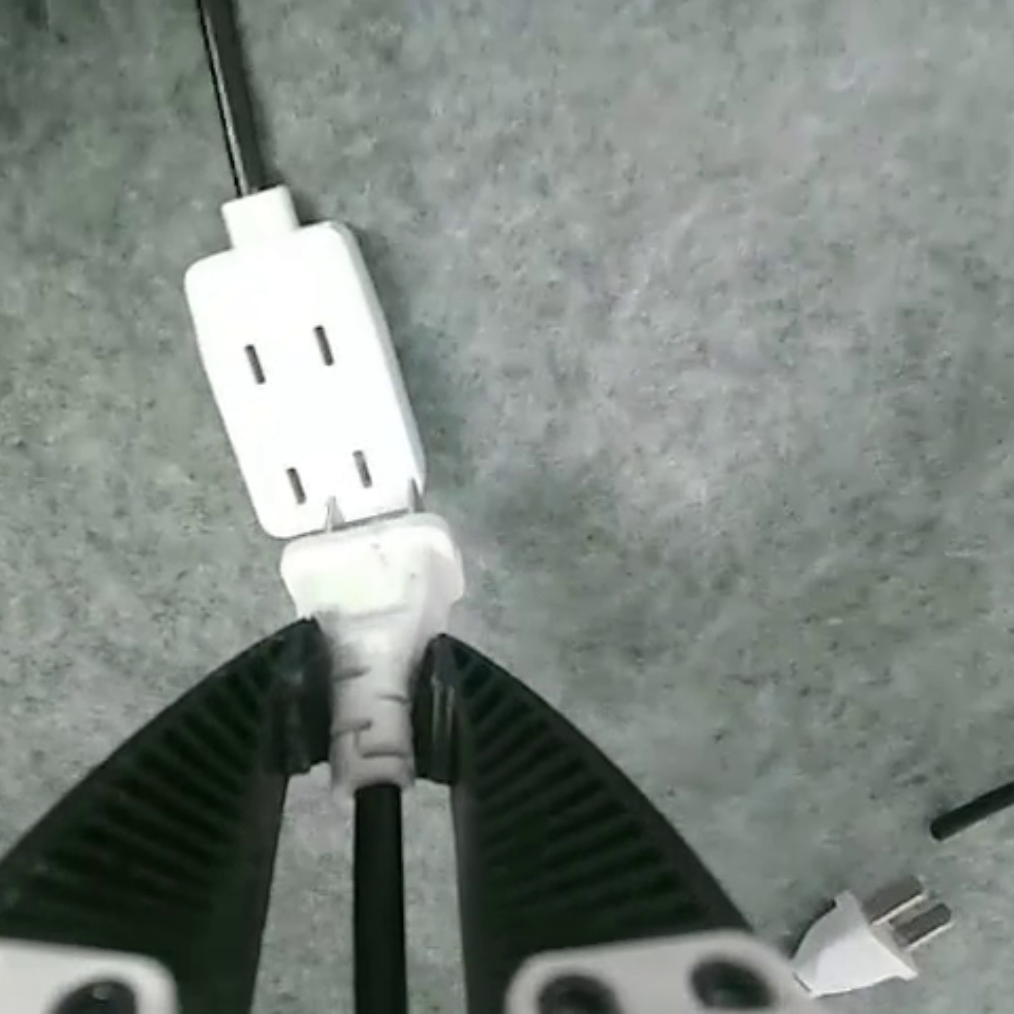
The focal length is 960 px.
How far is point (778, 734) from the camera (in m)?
0.226
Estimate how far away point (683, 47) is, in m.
0.164
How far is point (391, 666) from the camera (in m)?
0.132
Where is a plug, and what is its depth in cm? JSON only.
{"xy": [860, 945], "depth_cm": 24.0}
